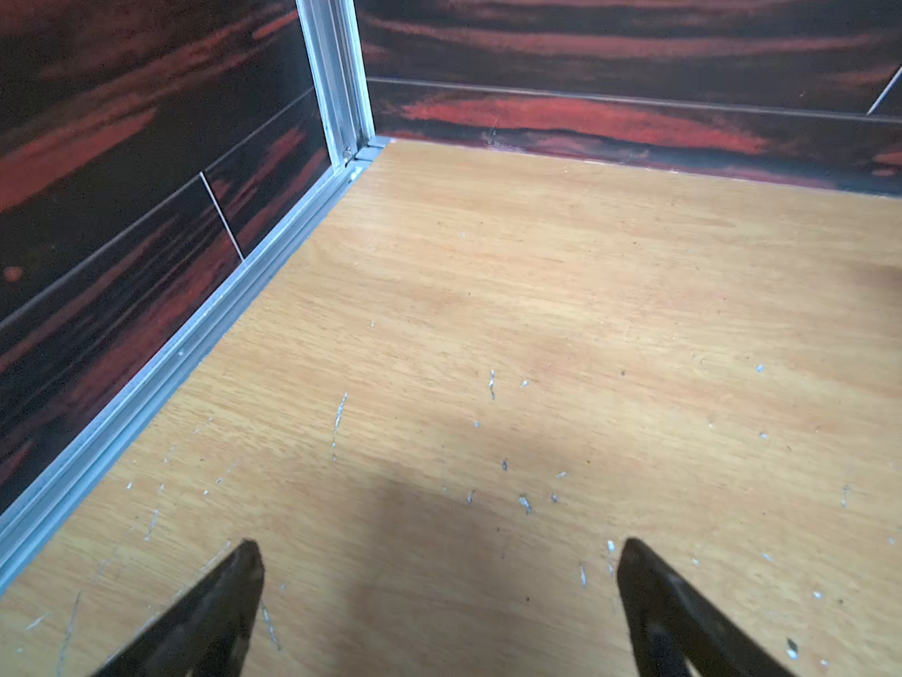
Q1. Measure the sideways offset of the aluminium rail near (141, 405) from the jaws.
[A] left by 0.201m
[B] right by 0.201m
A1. A

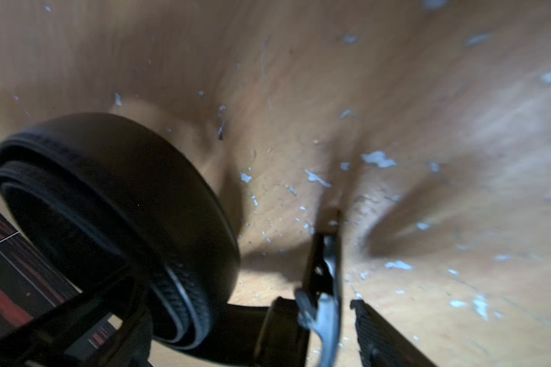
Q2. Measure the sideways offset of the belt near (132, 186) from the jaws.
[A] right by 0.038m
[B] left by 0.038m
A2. B

